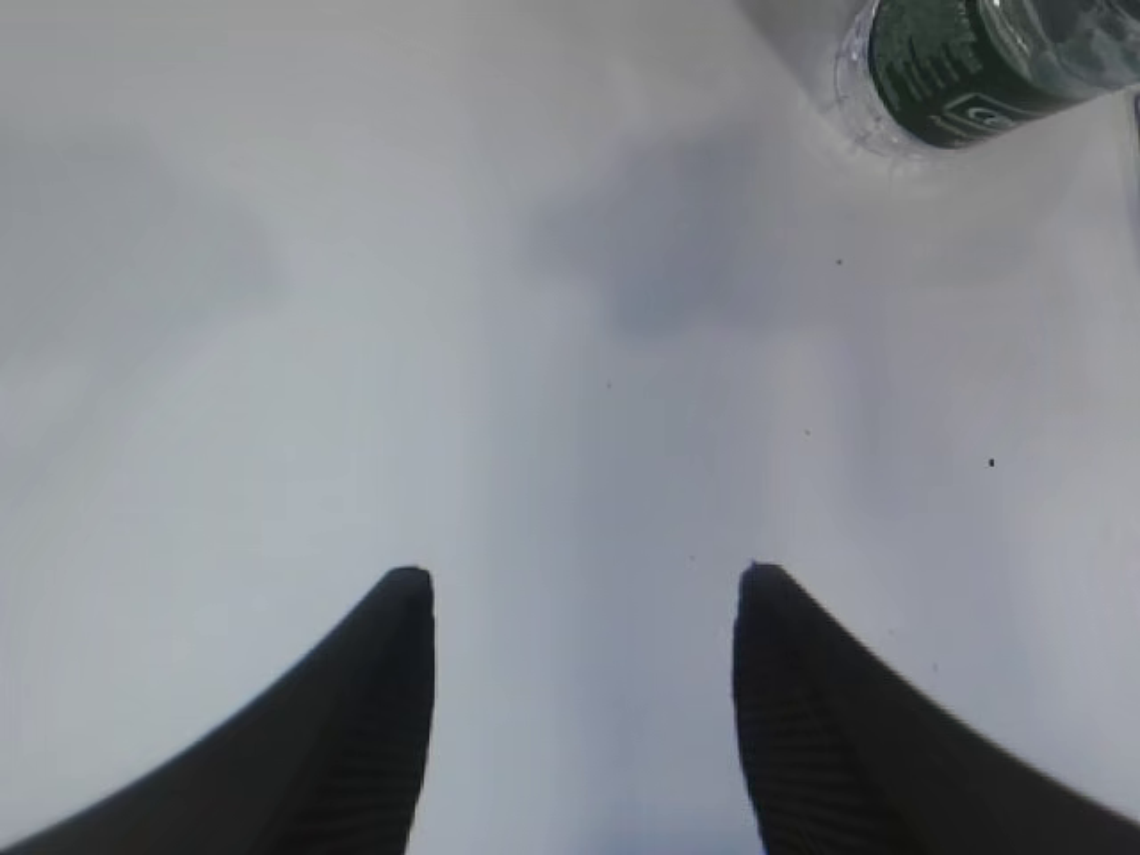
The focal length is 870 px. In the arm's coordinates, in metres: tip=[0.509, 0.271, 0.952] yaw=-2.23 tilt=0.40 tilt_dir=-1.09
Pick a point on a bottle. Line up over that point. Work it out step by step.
Bottle: at (936, 75)
Going straight down, the gripper lands at: (488, 488)
Offset right in the image ~ 0.123 m
Offset up in the image ~ 0.126 m
Image right, in the arm's axes = (cos(yaw), sin(yaw)) = (cos(-2.23), sin(-2.23)) = (-0.612, -0.790)
Image up, in the arm's axes = (-sin(yaw), cos(yaw)) = (0.790, -0.612)
Move = offset right * image right + offset up * image up = 0.123 * (-0.612, -0.790) + 0.126 * (0.790, -0.612) = (0.024, -0.174) m
New position = tip + move = (0.509, 0.271) + (0.024, -0.174) = (0.533, 0.097) m
Length of the move = sqrt(0.024**2 + (-0.174)**2) = 0.176 m
Lined up already (within 0.02 m)? 0.176 >= 0.02, so no
